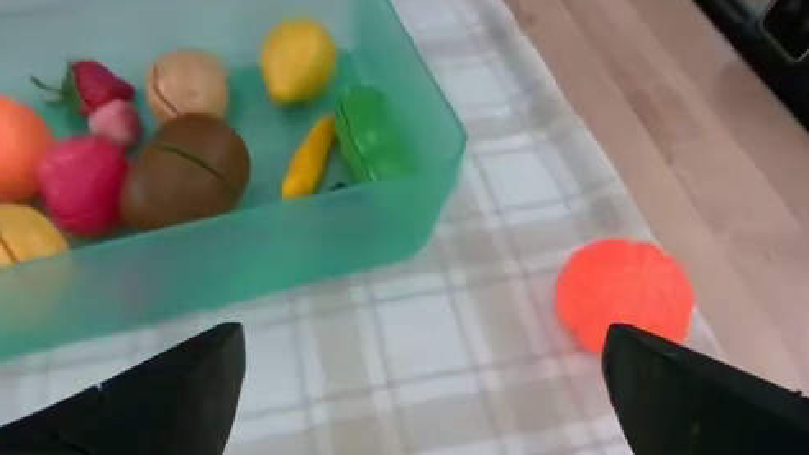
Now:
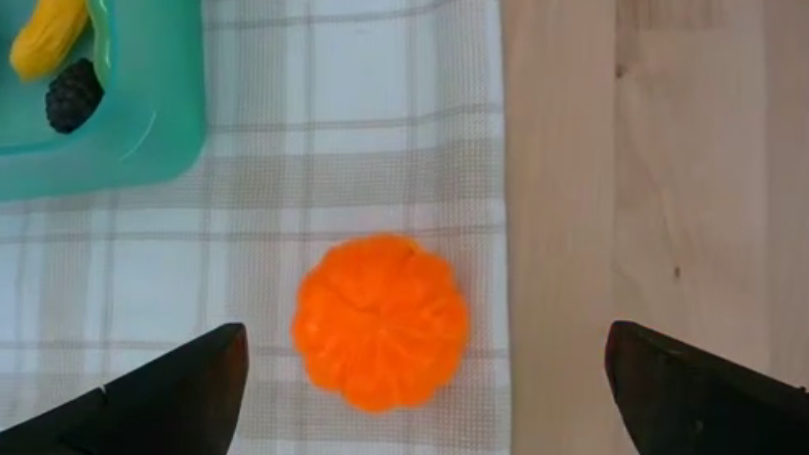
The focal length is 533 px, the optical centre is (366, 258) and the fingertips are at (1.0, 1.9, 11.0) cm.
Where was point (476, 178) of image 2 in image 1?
[625, 217]
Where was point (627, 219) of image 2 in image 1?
[723, 236]
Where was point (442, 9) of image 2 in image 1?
[558, 140]
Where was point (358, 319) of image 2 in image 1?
[628, 271]
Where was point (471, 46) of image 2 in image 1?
[586, 154]
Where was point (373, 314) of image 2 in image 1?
[638, 266]
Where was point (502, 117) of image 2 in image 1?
[623, 183]
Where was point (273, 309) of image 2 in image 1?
[522, 327]
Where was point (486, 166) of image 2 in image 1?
[628, 209]
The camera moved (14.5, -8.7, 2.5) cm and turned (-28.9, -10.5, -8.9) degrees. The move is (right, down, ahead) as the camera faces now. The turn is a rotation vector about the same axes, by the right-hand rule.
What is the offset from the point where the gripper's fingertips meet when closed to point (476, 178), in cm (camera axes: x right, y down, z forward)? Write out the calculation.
Match in image 1: (625, 217)
Lens distortion: small
With the camera's turn undone = (625, 217) rotated by (28.9, 10.5, 8.9) degrees = (854, -51)
Parallax in x = 854 - 476 = 378 px
Pixels from centre = 854 - 366 = 488 px
Depth = (focal length × move right - pixels from centre × move ahead) / parallax = (533 × 14.5 - 488 × 2.5) / 378 = (7728.5 - 1220) / 378 = 6508.5 / 378 = 17.2 cm
Right of the camera = (x - centre x) × depth / focal length = (476 - 366) × 17.2 / 533 = 3.5 cm
Down from the camera = (y - centre y) × depth / focal length = (178 - 258) × 17.2 / 533 = -2.6 cm
From the fingertips = (right, down, depth) - fingertips = (3.5, -2.6, 17.2) - (1.0, 1.9, 11.0) = (2.5, -4.5, 6.2) cm
Would closing now pinch that exact spot? no
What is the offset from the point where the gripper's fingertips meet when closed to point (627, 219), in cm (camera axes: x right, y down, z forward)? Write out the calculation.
Match in image 1: (723, 236)
Lens distortion: small
With the camera's turn undone = (723, 236) rotated by (28.9, 10.5, 8.9) degrees = (984, -7)
Parallax in x = 984 - 627 = 357 px
Pixels from centre = 984 - 366 = 618 px
Depth = (focal length × move right - pixels from centre × move ahead) / parallax = (533 × 14.5 - 618 × 2.5) / 357 = (7728.5 - 1545) / 357 = 6183.5 / 357 = 17.3 cm
Right of the camera = (x - centre x) × depth / focal length = (627 - 366) × 17.3 / 533 = 8.5 cm
Down from the camera = (y - centre y) × depth / focal length = (219 - 258) × 17.3 / 533 = -1.3 cm
From the fingertips = (right, down, depth) - fingertips = (8.5, -1.3, 17.3) - (1.0, 1.9, 11.0) = (7.5, -3.2, 6.3) cm
Would closing now pinch that exact spot? no
